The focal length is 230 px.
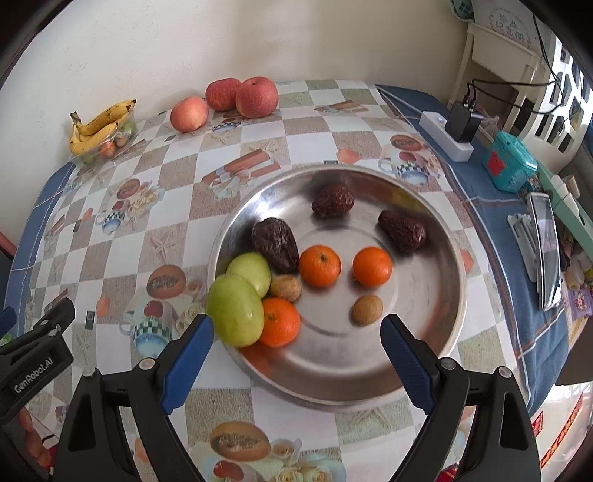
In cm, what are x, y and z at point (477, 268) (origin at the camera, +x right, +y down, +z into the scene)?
(20.5, 1.5, 19.7)

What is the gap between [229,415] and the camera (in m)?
0.151

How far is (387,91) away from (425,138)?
17.2cm

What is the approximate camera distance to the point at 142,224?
248mm

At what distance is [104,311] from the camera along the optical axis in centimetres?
19.4

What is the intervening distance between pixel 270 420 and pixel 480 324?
22.2 centimetres

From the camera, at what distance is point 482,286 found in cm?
18.7

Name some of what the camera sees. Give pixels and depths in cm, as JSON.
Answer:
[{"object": "glossy metal bowl", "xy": [437, 260], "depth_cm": 19.2}]

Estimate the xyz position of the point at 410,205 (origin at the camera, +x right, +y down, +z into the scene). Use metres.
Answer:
(0.120, -0.051, 0.212)

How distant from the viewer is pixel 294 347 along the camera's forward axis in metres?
0.178

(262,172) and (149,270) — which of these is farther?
(262,172)

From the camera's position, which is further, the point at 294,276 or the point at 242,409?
the point at 294,276

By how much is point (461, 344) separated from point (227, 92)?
0.503m

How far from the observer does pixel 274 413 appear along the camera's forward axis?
0.151 meters

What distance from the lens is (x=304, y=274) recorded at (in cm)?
18.7

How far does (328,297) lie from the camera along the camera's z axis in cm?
19.8

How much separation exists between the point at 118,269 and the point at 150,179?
146 millimetres

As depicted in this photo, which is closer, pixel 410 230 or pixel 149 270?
pixel 410 230
